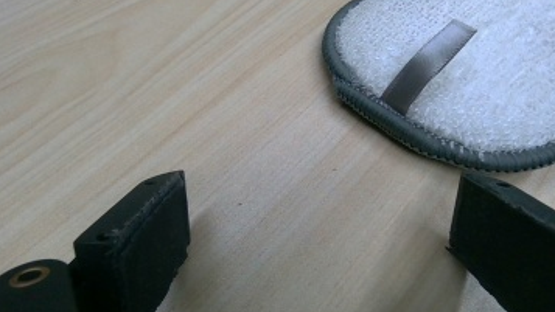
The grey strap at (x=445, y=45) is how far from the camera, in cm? 11.1 cm
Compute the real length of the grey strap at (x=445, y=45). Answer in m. 0.037 m
